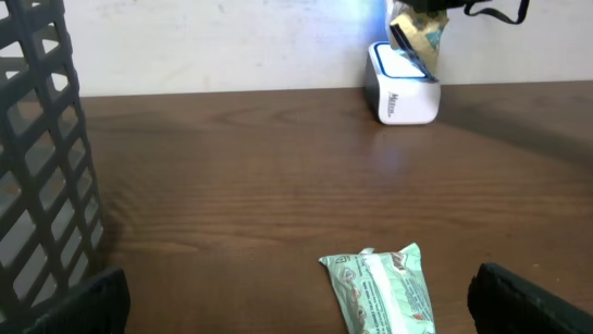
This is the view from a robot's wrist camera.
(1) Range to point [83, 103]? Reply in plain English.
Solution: The z-distance from the camera to point [83, 103] is 53.9 cm.
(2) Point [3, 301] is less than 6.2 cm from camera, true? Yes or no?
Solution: No.
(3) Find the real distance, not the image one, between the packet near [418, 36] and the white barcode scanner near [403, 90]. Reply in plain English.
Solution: Taking depth into account, the packet near [418, 36] and the white barcode scanner near [403, 90] are 8.4 cm apart.
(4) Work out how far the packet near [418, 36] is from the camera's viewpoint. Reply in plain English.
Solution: The depth of the packet near [418, 36] is 40.6 cm.
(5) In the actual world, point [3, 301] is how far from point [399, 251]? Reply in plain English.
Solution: The actual distance between point [3, 301] and point [399, 251] is close to 25.6 cm.
